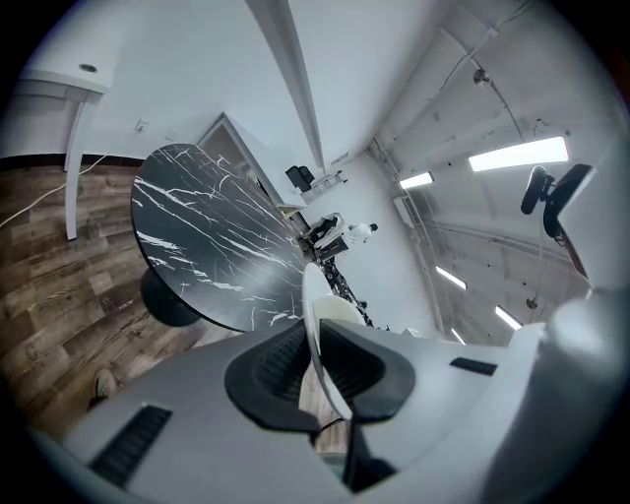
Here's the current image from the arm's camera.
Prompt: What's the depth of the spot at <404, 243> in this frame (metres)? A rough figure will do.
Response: 4.3

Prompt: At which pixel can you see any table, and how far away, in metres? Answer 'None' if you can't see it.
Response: <212, 241>, 0.3 m

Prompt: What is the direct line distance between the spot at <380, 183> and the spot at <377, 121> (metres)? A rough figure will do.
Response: 2.0

